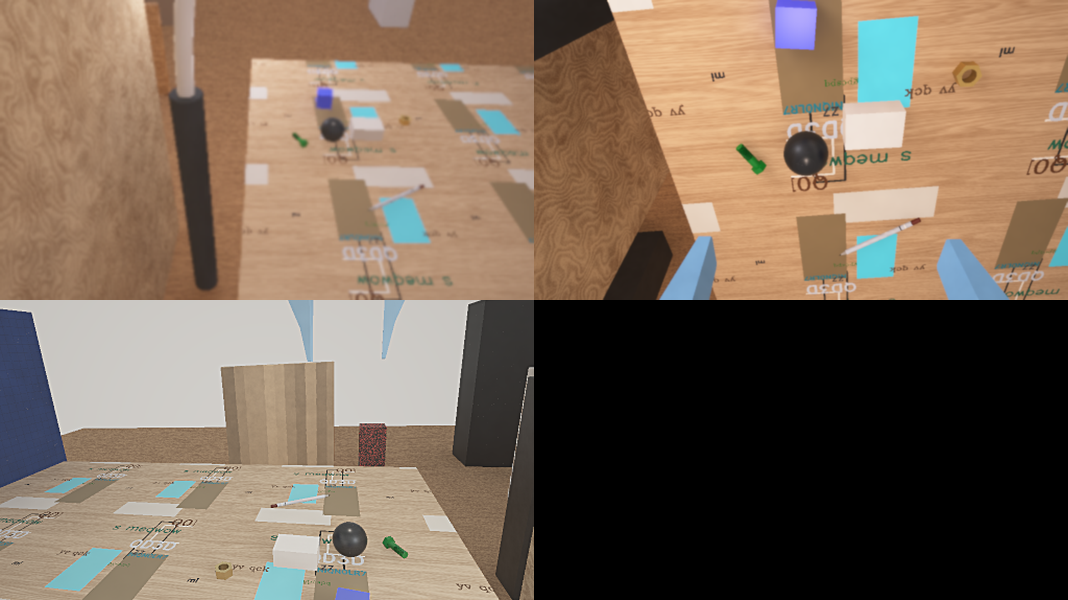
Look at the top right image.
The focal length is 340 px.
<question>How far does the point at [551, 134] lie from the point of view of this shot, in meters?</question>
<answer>The depth is 0.687m.</answer>
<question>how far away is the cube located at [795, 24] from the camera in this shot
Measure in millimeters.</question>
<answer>Somewhere near 337mm.</answer>
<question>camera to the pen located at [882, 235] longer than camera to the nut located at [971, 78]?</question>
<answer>Yes</answer>
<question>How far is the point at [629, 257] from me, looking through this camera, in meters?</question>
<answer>It's roughly 1.542m from the lens.</answer>
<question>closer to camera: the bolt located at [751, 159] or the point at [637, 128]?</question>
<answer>That would be the bolt located at [751, 159].</answer>
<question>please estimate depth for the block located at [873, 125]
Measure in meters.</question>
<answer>Maybe 0.409m.</answer>
